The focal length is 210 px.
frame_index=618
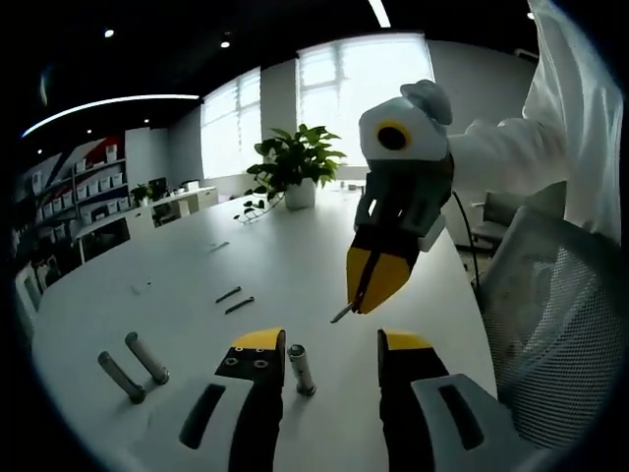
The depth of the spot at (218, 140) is 3.25 meters.
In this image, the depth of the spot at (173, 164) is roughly 4.01 meters.
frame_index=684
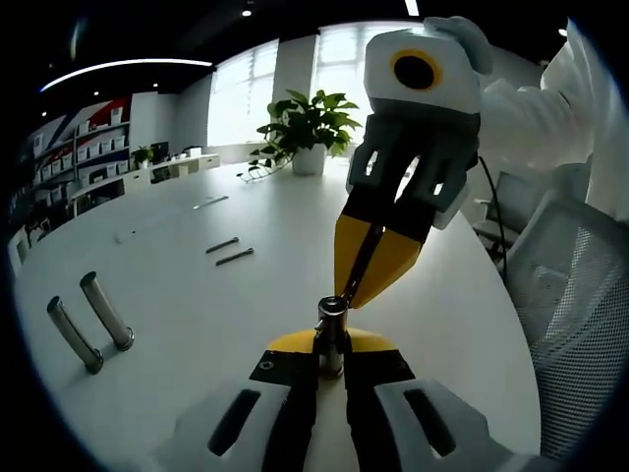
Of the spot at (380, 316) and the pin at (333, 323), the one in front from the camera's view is the pin at (333, 323).
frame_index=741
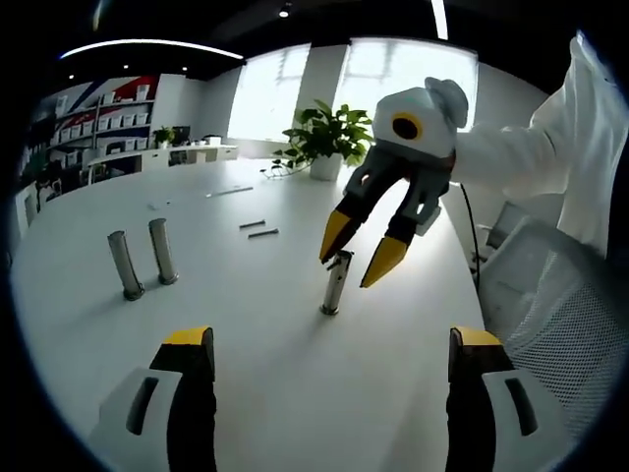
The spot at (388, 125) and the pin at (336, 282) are 0.14 meters apart.
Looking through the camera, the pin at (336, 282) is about 0.18 meters away.
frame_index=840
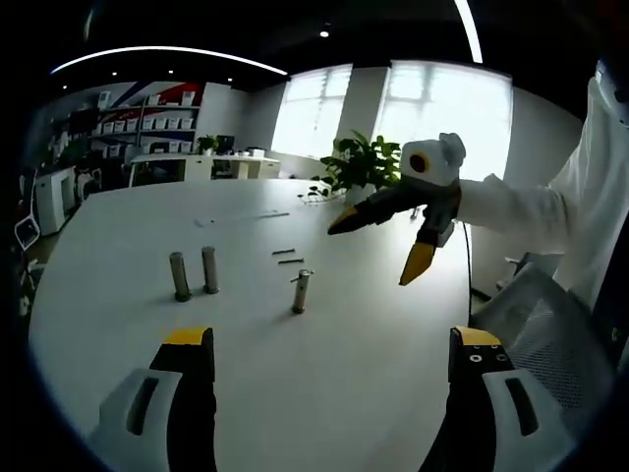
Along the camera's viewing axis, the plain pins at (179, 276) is 0.21 meters out.
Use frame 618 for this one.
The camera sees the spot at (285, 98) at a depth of 2.39 meters.
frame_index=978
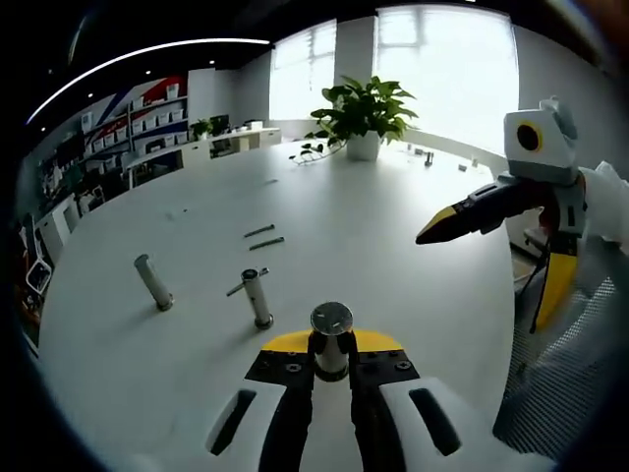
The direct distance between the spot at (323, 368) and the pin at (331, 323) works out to 0.04 meters.
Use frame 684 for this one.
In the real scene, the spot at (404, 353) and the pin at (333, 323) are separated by 0.08 meters, point to point.
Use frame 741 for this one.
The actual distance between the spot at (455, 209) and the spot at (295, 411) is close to 2.57 meters.
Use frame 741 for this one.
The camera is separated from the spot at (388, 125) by 0.15 meters.
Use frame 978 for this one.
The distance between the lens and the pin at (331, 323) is 0.09 meters.
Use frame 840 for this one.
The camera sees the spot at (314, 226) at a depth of 0.60 meters.
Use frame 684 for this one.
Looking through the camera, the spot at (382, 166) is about 0.12 meters away.
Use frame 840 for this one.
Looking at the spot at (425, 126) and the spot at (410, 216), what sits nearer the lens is the spot at (410, 216).
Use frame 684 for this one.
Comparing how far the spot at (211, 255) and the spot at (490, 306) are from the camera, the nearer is the spot at (490, 306).
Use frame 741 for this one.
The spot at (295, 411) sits 0.10 meters from the camera.
